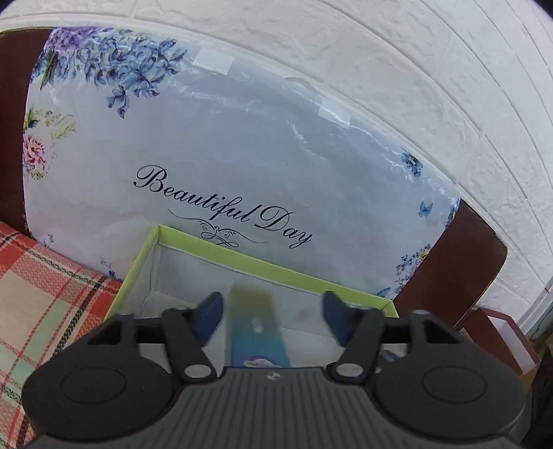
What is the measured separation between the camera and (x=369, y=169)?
0.710 ft

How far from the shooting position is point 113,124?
0.17 meters

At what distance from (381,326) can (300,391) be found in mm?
45

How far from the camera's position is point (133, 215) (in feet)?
0.73

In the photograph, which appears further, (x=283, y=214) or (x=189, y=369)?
(x=283, y=214)

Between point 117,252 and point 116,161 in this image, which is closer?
point 116,161

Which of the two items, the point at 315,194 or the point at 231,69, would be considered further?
the point at 315,194

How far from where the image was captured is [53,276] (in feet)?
0.67

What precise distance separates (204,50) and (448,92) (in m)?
0.25

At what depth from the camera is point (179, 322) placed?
0.09 meters

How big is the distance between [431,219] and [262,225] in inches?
7.43

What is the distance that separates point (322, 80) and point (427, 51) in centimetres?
12.4

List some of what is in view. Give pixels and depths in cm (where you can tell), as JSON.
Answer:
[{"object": "brown box", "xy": [498, 332]}, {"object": "lime-green box", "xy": [277, 269], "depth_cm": 25.2}, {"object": "silver-blue carton", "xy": [256, 325]}]

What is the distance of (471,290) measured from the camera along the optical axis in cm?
32.7

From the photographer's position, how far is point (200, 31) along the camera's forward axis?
0.539 feet

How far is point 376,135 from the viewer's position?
20.5 centimetres

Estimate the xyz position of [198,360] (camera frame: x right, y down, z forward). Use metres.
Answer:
(-0.021, 0.036, 0.065)

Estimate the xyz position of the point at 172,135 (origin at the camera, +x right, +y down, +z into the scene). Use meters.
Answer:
(-0.082, -0.080, 0.188)
